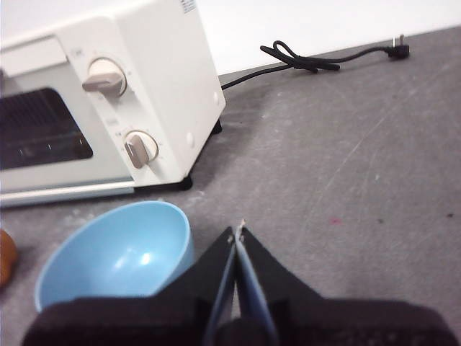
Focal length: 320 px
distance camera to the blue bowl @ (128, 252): 30.8 centimetres
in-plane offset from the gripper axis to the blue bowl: Left by 10.1 centimetres / down by 11.0 centimetres
